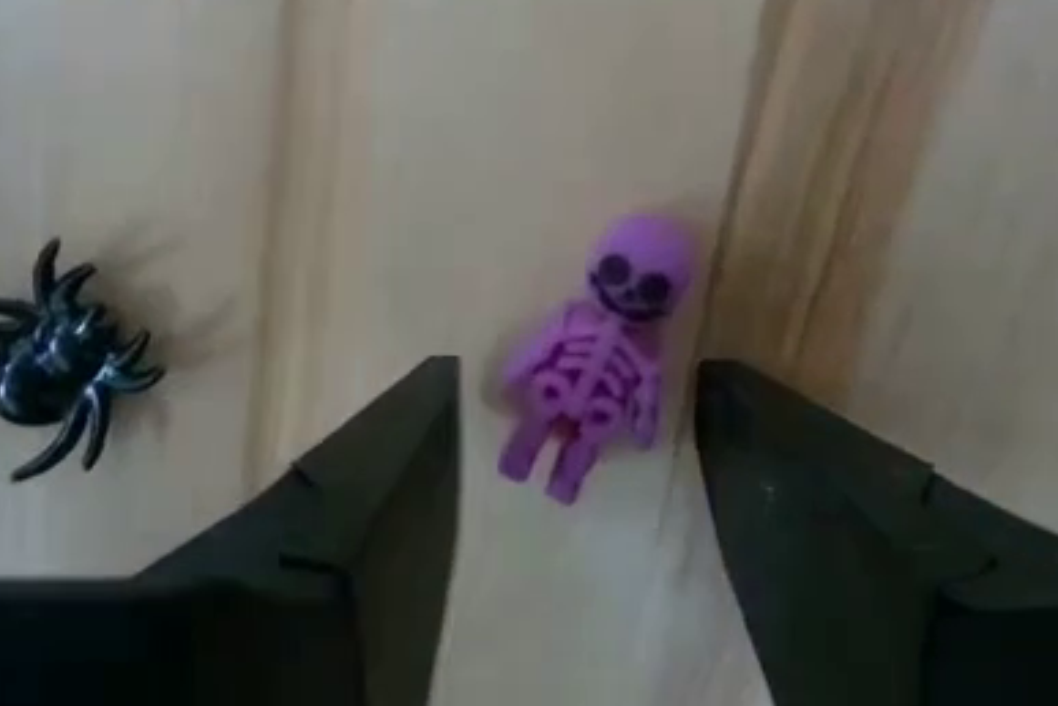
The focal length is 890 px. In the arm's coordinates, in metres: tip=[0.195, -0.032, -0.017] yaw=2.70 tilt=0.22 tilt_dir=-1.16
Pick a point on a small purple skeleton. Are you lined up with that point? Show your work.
Small purple skeleton: at (586, 370)
Where the gripper would land: (587, 397)
Error right in the image ~ 0.000 m
Error up in the image ~ 0.007 m
Image right, in the arm's axes = (cos(yaw), sin(yaw)) = (cos(2.70), sin(2.70)) = (-0.904, 0.427)
Image up, in the arm's axes = (-sin(yaw), cos(yaw)) = (-0.427, -0.904)
Move = error right * image right + error up * image up = 0.000 * (-0.904, 0.427) + 0.007 * (-0.427, -0.904) = (-0.003, -0.006) m
Goal = tip + move = (0.195, -0.032) + (-0.003, -0.006) = (0.192, -0.038) m
Length of the move = sqrt((-0.003)**2 + (-0.006)**2) = 0.007 m
Lined up (within 0.02 m)? 0.007 < 0.02, so yes
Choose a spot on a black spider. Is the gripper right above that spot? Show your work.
Black spider: at (64, 368)
Where the gripper would land: (587, 397)
Error right in the image ~ -0.067 m
Error up in the image ~ 0.002 m
Image right, in the arm's axes = (cos(yaw), sin(yaw)) = (cos(2.70), sin(2.70)) = (-0.904, 0.427)
Image up, in the arm's axes = (-sin(yaw), cos(yaw)) = (-0.427, -0.904)
Move = error right * image right + error up * image up = -0.067 * (-0.904, 0.427) + 0.002 * (-0.427, -0.904) = (0.060, -0.030) m
Goal = tip + move = (0.195, -0.032) + (0.060, -0.030) = (0.255, -0.062) m
Length of the move = sqrt(0.060**2 + (-0.030)**2) = 0.067 m
Lined up (within 0.02 m)? 0.067 >= 0.02, so no
